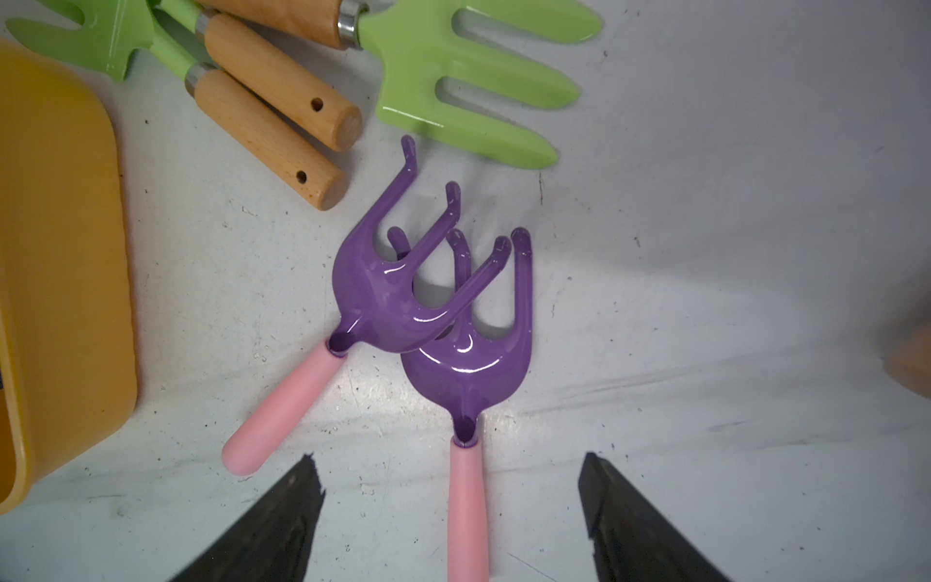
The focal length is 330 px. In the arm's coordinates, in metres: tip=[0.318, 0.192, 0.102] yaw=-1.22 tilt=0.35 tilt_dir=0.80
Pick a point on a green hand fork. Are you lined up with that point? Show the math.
Green hand fork: pixel (415, 43)
Going straight down, the gripper lands at: (478, 372)
Error right in the image ≈ -0.031 m
Error up in the image ≈ 0.147 m
Image right, in the arm's axes = (cos(yaw), sin(yaw)) = (cos(-1.22), sin(-1.22)) = (0.344, -0.939)
Image up, in the arm's axes = (-sin(yaw), cos(yaw)) = (0.939, 0.344)
Move = error right × image right + error up × image up = -0.031 × (0.344, -0.939) + 0.147 × (0.939, 0.344) = (0.127, 0.080) m
Goal = tip + move = (0.318, 0.192) + (0.127, 0.080) = (0.445, 0.272) m
Length of the move = √(0.127² + 0.080²) = 0.150 m
Lined up (within 0.02 m)? 0.150 ≥ 0.02, so no
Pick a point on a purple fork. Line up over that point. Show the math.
Purple fork: pixel (386, 320)
Going straight down, the gripper lands at: (478, 372)
Error right in the image ≈ -0.048 m
Error up in the image ≈ 0.025 m
Image right, in the arm's axes = (cos(yaw), sin(yaw)) = (cos(-1.22), sin(-1.22)) = (0.344, -0.939)
Image up, in the arm's axes = (-sin(yaw), cos(yaw)) = (0.939, 0.344)
Move = error right × image right + error up × image up = -0.048 × (0.344, -0.939) + 0.025 × (0.939, 0.344) = (0.007, 0.054) m
Goal = tip + move = (0.318, 0.192) + (0.007, 0.054) = (0.325, 0.246) m
Length of the move = √(0.007² + 0.054²) = 0.054 m
Lined up before the move (within 0.02 m)? 0.054 ≥ 0.02, so no
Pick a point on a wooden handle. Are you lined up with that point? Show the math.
Wooden handle: pixel (234, 107)
Going straight down, the gripper lands at: (478, 372)
Error right in the image ≈ -0.120 m
Error up in the image ≈ 0.122 m
Image right, in the arm's axes = (cos(yaw), sin(yaw)) = (cos(-1.22), sin(-1.22)) = (0.344, -0.939)
Image up, in the arm's axes = (-sin(yaw), cos(yaw)) = (0.939, 0.344)
Move = error right × image right + error up × image up = -0.120 × (0.344, -0.939) + 0.122 × (0.939, 0.344) = (0.073, 0.155) m
Goal = tip + move = (0.318, 0.192) + (0.073, 0.155) = (0.391, 0.347) m
Length of the move = √(0.073² + 0.155²) = 0.171 m
Lined up (within 0.02 m)? 0.171 ≥ 0.02, so no
